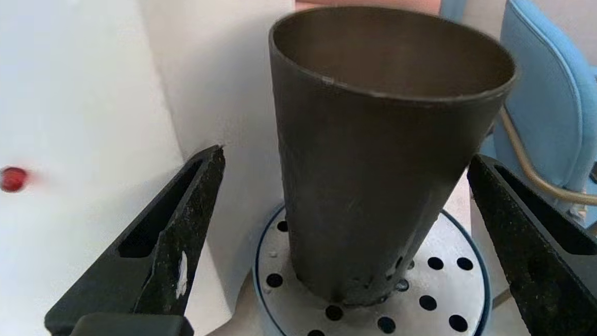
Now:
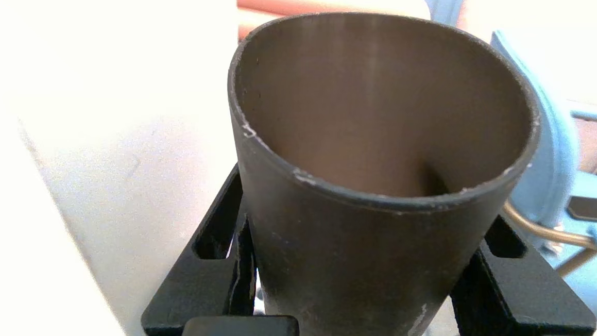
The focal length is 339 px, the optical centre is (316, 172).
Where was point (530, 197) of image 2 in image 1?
[555, 163]
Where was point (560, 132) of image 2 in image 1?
[584, 95]
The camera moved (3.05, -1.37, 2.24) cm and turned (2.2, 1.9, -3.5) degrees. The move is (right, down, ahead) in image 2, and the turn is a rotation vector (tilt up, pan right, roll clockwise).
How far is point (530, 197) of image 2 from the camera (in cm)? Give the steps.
Same point in image 1: (555, 163)
Lens distortion: small
With the camera's turn undone = (555, 163) rotated by (-2.2, -1.9, 3.5) degrees = (538, 190)
Shift in x = 538 − 530 = 8 px, too small to triangulate
Depth ≈ 63.1 cm
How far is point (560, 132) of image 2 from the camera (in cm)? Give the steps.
Same point in image 1: (584, 95)
Lens distortion: small
With the camera's turn undone = (584, 95) rotated by (-2.2, -1.9, 3.5) degrees = (568, 126)
Shift in x = 568 − 560 = 8 px, too small to triangulate
Depth ≈ 55.5 cm
